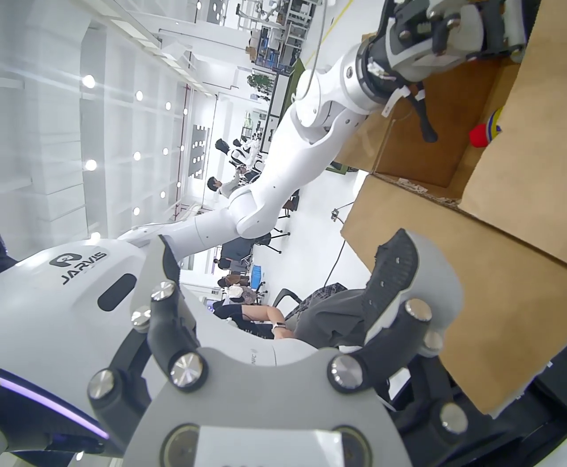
(1) Which object, the spot at pixel (305, 103) or the spot at pixel (299, 243), has more distance to the camera?
Solution: The spot at pixel (299, 243)
(2) The spot at pixel (90, 114) is it farther from camera than the red cap located at (479, 135)?
Solution: Yes
(3) Does the camera see the spot at pixel (237, 85) at a greater distance than the spot at pixel (393, 215)?
Solution: Yes
(4) In this picture, how far from the camera is the spot at pixel (199, 45)?
Solution: 5.15 metres
(5) Let me know the depth of the spot at pixel (345, 300).
Solution: 0.84 metres
(6) Estimate the real-world distance between the red cap located at (479, 135) and the spot at pixel (199, 45).
Solution: 7.04 metres
